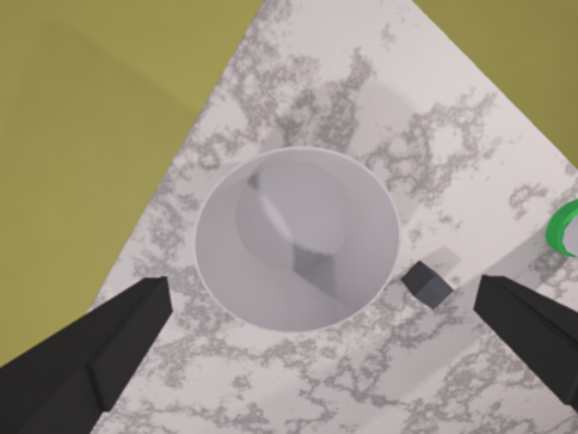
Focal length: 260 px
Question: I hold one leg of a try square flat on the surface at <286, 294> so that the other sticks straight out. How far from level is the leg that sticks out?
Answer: 18°

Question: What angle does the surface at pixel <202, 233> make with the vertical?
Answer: 13°

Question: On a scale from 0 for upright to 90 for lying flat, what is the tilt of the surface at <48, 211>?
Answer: 90°

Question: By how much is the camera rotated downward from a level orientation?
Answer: 68°

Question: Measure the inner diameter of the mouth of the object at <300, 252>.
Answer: 8 inches

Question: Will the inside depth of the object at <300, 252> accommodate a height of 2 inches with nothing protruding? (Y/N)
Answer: Y

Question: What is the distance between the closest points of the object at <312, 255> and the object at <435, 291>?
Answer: 4 inches

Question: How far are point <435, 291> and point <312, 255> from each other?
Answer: 7 inches

